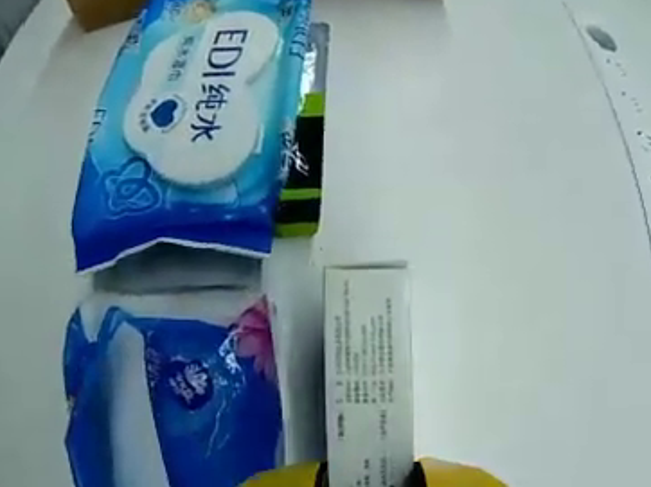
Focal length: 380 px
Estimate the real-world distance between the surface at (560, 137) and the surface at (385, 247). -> I'd say 0.152 metres.
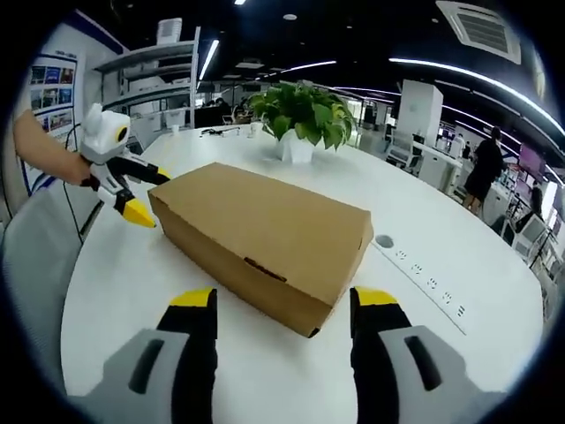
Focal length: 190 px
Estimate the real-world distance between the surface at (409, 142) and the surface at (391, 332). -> I'd say 3.313 metres.
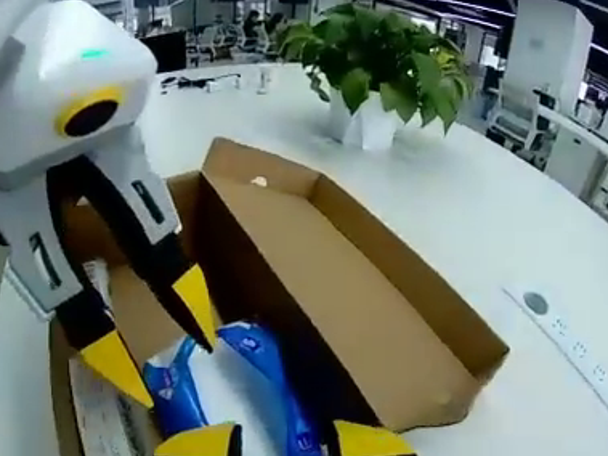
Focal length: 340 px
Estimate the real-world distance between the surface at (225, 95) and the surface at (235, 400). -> I'd say 0.988 metres.
